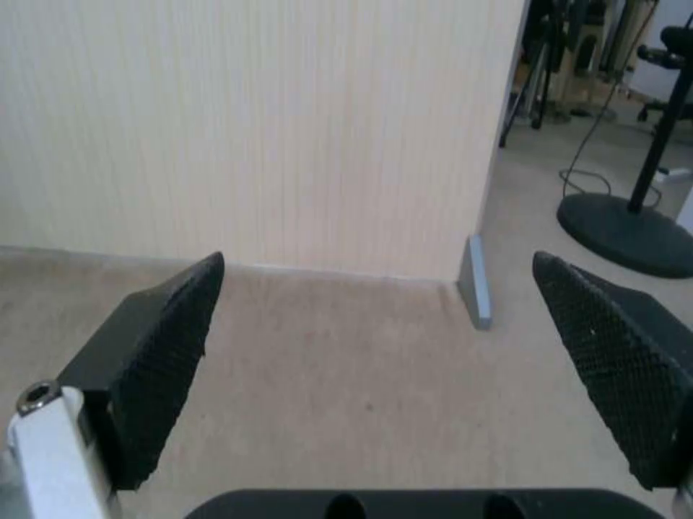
The nearer to the camera, of the spot at pixel (562, 219) and the spot at pixel (499, 373), is the spot at pixel (499, 373).
From the camera's viewpoint, the closer of the spot at pixel (363, 58) and the spot at pixel (451, 273) is the spot at pixel (363, 58).
Looking through the camera, the spot at pixel (28, 262) is about 82 centimeters away.
The image puts the spot at pixel (66, 336) at a depth of 67 centimeters.
Taking depth into account, the spot at pixel (66, 336) and the spot at pixel (409, 443) are 66 centimeters apart.
From the viewpoint of this photo, the spot at pixel (409, 443) is 57 centimeters away.
